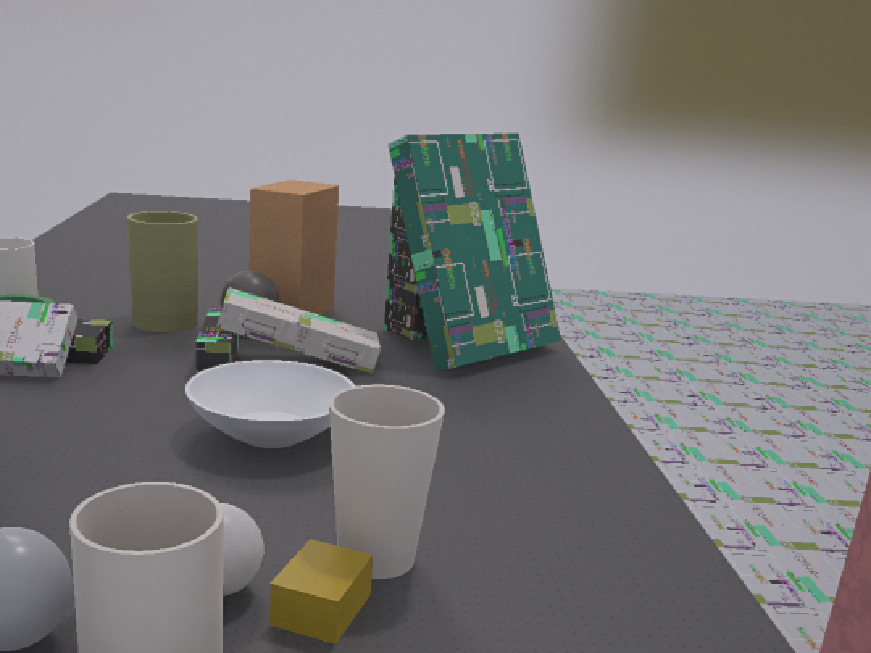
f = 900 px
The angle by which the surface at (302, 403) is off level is 38 deg.
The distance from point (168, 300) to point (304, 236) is 17.5 cm.
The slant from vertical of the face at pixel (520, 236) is 24 deg.
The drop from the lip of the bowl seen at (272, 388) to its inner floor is 3.7 cm.
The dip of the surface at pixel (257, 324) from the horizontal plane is 90 deg.
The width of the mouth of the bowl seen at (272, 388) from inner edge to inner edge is 14.0 cm.
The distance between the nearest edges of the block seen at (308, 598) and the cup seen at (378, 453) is 1.4 cm.
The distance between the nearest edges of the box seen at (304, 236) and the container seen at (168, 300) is 6.2 cm.
